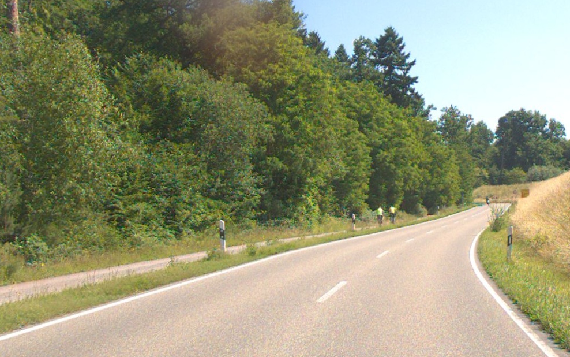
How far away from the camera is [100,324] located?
1173 cm

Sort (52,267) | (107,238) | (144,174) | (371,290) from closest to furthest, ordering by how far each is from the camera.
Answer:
(371,290) → (52,267) → (107,238) → (144,174)

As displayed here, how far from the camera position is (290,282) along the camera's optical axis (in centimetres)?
1819

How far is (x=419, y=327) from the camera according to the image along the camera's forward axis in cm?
1170

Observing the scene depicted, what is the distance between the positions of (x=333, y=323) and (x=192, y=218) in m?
33.2

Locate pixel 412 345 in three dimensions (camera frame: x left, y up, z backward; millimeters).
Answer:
(-1400, -1764, -10185)

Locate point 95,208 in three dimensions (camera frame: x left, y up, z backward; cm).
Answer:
(806, -122, -4123)

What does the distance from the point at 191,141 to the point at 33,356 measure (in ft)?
142

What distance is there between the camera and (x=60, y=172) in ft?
107

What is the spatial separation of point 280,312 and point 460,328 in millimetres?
2731

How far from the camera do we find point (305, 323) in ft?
39.6

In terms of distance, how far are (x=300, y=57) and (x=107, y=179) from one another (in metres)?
27.7

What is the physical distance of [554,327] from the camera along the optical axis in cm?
1139

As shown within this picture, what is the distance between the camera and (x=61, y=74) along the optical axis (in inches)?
1316

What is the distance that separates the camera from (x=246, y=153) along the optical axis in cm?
5181

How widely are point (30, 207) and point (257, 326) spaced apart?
21406 millimetres

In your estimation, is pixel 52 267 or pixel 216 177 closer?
pixel 52 267

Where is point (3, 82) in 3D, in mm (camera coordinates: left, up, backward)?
(7899, 2565, -27656)

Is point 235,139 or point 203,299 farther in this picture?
point 235,139

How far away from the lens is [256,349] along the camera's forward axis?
986 centimetres

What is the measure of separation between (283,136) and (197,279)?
37.2 meters

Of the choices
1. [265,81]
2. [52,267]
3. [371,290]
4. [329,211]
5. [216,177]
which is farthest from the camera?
[329,211]

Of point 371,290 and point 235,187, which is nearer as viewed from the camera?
point 371,290
